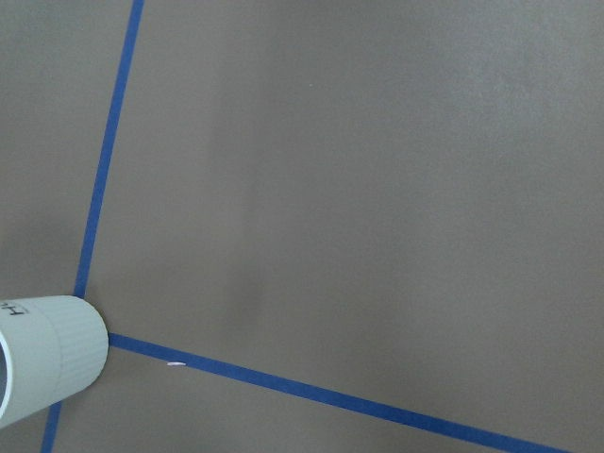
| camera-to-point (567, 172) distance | 28.8 cm |
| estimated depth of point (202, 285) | 33.0 cm |
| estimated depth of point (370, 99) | 31.6 cm |
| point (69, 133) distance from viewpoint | 36.1 cm |
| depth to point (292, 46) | 33.0 cm |
